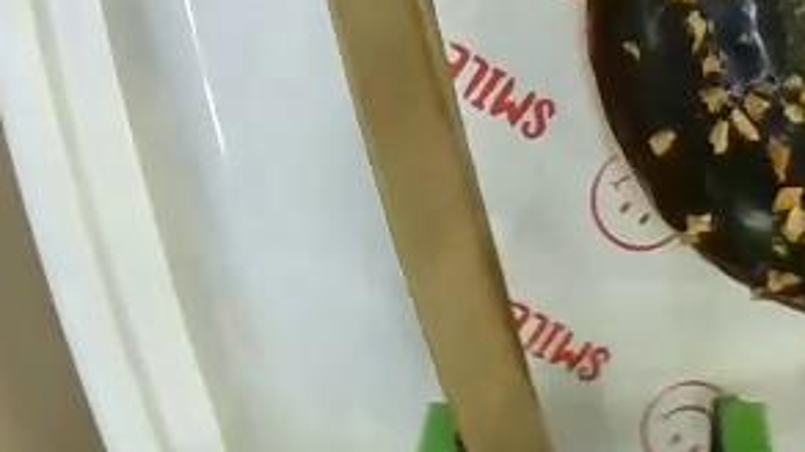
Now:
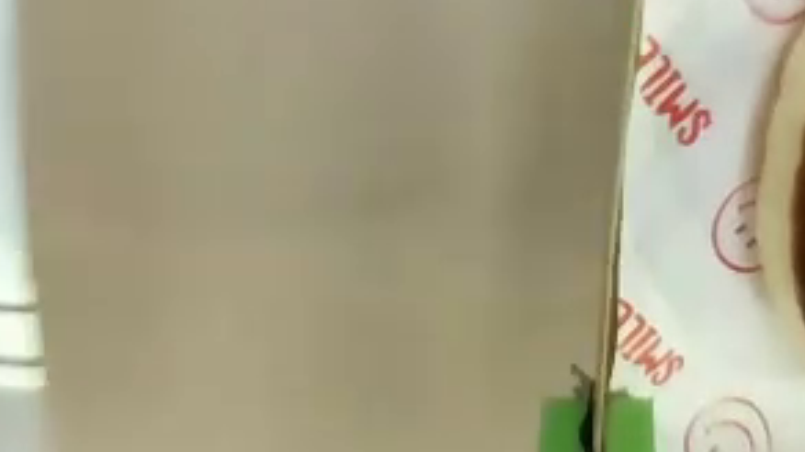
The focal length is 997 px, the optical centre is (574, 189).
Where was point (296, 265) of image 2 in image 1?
out of view
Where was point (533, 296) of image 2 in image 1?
out of view
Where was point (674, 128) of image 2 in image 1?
moved
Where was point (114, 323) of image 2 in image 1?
out of view
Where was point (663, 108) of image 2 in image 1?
moved
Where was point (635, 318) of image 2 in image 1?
moved
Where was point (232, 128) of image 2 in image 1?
out of view
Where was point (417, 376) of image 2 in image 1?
out of view
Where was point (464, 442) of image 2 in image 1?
out of view
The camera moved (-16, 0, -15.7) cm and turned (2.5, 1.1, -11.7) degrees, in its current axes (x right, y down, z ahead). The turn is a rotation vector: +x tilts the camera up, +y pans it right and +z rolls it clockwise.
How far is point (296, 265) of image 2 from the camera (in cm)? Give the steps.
In image 1: out of view, so can't triangulate
Depth ~ 31.3 cm
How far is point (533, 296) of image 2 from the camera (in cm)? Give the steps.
In image 1: out of view, so can't triangulate
Depth ~ 32.3 cm
